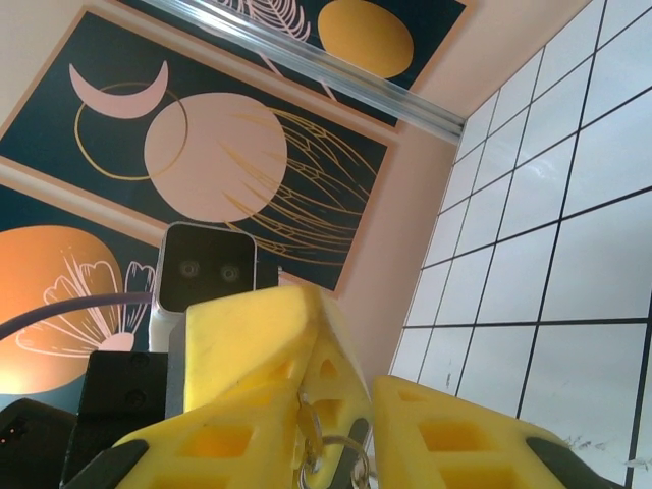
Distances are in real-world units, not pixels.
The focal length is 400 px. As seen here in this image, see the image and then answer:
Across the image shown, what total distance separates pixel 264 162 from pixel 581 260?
548 millimetres

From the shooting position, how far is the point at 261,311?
0.10m

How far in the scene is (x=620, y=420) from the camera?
0.24 m

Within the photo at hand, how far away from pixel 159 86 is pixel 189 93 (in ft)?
0.18

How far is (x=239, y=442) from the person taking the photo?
0.07m

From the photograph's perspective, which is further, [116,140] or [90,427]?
[116,140]

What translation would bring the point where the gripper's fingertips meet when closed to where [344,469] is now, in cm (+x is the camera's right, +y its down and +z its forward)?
(0.3, 2.7, 1.8)

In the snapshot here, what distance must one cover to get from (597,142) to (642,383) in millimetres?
223

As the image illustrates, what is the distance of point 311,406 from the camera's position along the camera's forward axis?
9.7 cm

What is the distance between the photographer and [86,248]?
64.9 centimetres

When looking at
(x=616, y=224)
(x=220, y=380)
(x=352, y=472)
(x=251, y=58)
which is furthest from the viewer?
(x=251, y=58)

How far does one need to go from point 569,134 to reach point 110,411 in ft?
1.49

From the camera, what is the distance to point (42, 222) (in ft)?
2.11

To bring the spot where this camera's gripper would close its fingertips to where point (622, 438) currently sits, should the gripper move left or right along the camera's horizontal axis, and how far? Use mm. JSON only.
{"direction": "right", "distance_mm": 173}

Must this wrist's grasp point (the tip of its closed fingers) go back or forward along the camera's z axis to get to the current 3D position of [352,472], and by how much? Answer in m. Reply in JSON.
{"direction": "forward", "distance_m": 0.020}

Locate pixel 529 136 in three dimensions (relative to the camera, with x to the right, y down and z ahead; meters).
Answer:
(0.248, -0.137, 0.487)

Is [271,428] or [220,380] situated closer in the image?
[271,428]

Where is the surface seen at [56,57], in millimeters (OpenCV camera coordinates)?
(-468, -332, 692)

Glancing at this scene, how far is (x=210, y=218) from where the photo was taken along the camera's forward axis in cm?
69.7

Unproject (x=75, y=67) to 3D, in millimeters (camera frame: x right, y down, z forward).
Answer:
(-437, -317, 696)

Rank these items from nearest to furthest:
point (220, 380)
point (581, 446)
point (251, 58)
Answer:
point (220, 380)
point (581, 446)
point (251, 58)

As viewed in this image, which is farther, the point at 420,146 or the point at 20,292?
the point at 420,146

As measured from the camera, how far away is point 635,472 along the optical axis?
0.22 m

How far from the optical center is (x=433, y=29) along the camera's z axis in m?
0.63

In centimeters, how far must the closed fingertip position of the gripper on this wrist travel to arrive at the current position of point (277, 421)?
2.6

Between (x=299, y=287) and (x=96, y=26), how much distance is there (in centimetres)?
84.3

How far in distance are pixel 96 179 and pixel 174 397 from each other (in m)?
0.68
